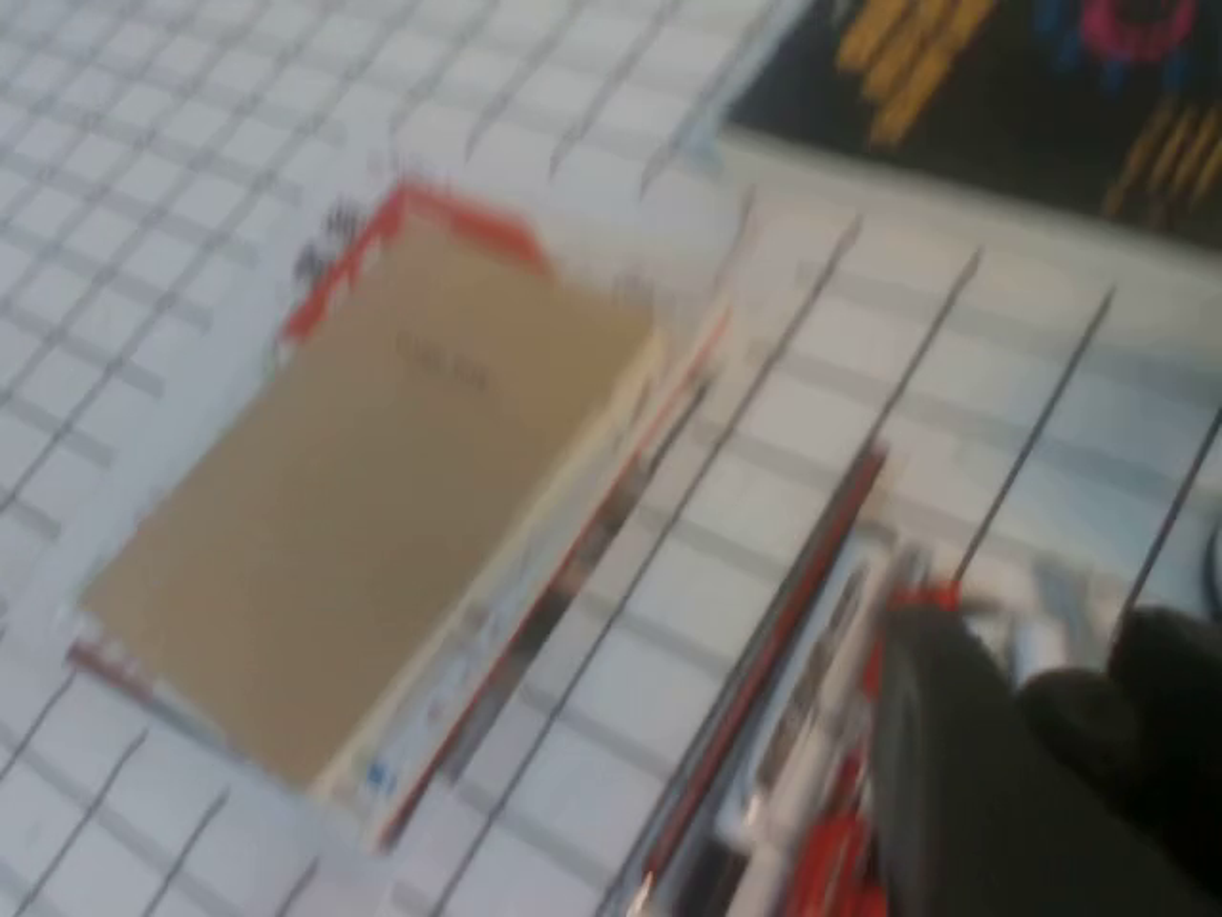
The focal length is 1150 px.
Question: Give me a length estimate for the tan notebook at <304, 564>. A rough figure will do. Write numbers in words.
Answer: two hundred five millimetres

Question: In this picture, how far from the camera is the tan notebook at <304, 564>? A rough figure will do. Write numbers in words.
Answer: four hundred twenty-four millimetres

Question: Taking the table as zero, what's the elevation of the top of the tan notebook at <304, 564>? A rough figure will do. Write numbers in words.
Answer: thirty-one millimetres

